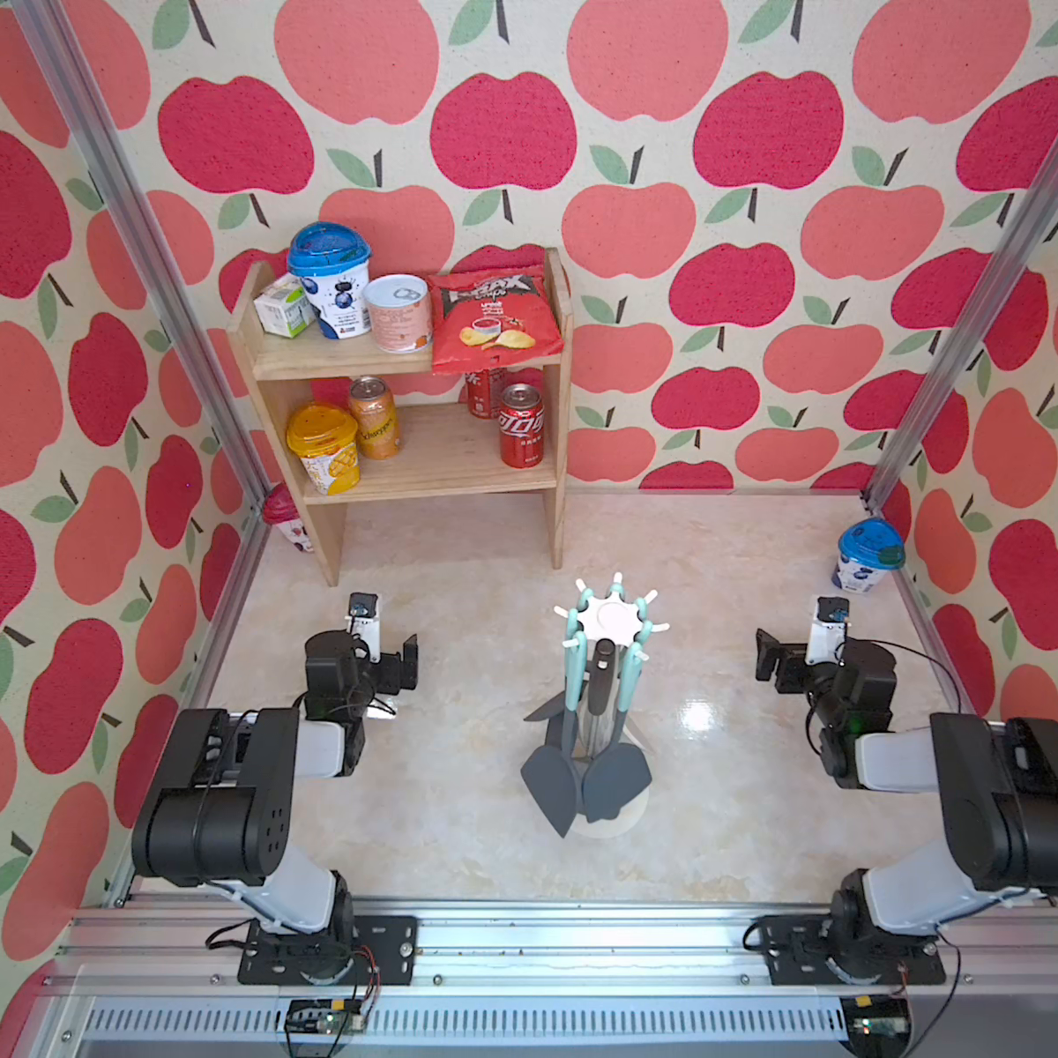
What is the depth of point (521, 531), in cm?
117.5
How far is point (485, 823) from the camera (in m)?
0.852
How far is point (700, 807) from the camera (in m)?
0.865
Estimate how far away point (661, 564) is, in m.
1.132
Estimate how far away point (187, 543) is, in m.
1.025
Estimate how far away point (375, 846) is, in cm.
83.9
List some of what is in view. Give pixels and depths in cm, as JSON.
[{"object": "grey spatula mint handle", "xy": [623, 774], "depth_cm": 77.4}, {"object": "white utensil rack stand", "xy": [606, 647], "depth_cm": 54.6}, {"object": "red white cup behind shelf", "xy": [279, 510], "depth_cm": 107.0}, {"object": "yellow mango cup", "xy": [330, 460], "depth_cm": 88.0}]
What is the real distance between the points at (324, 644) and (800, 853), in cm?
65.8
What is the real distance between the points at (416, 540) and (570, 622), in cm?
64.4
